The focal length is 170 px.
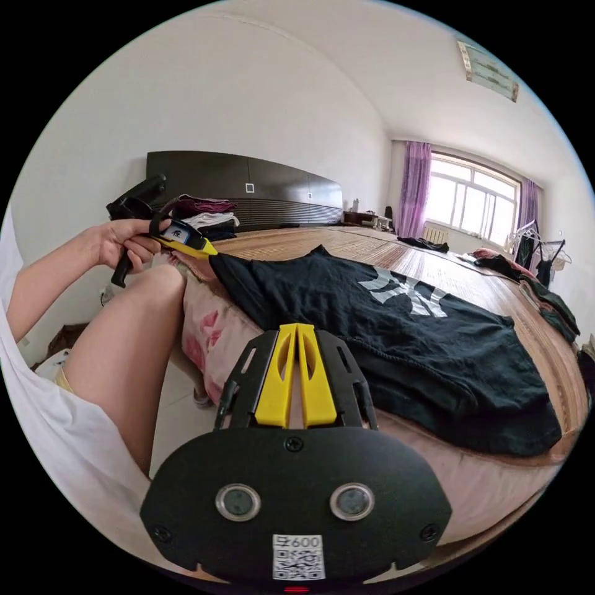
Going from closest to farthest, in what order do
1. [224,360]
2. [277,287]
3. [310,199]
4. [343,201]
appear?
1. [224,360]
2. [277,287]
3. [310,199]
4. [343,201]

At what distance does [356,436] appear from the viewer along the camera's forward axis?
45 millimetres

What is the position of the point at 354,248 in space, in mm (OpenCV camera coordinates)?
(306, -281, 833)

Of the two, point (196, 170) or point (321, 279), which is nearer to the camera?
point (321, 279)

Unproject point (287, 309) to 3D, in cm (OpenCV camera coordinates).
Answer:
(-1.1, 0.9, 29.0)

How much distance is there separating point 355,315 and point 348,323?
0.027 meters

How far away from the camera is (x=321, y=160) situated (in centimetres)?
192.6

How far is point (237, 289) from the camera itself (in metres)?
0.320

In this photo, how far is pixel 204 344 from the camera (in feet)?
1.053

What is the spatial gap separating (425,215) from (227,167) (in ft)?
15.871

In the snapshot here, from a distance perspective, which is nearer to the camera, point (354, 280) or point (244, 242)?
point (354, 280)

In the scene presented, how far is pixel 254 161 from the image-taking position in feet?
4.237

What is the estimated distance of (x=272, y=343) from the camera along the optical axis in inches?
3.79

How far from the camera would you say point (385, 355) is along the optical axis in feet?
0.664

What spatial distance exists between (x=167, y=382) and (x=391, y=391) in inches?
46.68

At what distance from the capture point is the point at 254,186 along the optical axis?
54.74 inches

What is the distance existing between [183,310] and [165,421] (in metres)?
0.761

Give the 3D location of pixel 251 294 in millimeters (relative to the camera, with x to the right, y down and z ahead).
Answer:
(-80, -19, 317)

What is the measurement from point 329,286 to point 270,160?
1841 mm

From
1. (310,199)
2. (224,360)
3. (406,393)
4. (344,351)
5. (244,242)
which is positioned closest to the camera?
(344,351)

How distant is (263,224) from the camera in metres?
1.625

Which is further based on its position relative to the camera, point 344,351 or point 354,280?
point 354,280

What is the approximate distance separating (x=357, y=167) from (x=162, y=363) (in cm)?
379.0
